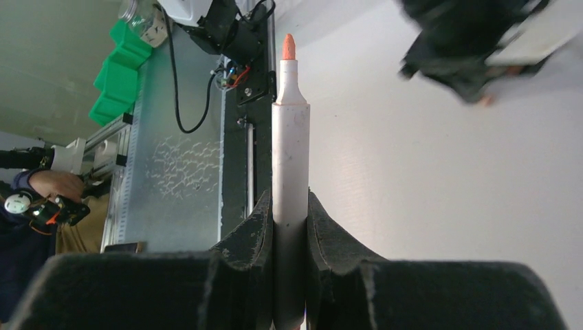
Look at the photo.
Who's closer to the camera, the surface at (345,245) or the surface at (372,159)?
The surface at (345,245).
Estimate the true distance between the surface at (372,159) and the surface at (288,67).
Around 28.1 centimeters.
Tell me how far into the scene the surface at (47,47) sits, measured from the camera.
Around 148.0 centimeters.
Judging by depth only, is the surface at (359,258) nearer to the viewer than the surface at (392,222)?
Yes.
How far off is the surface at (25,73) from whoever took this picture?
Around 152.1 centimeters.
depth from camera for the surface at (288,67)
Around 9.7 centimeters.
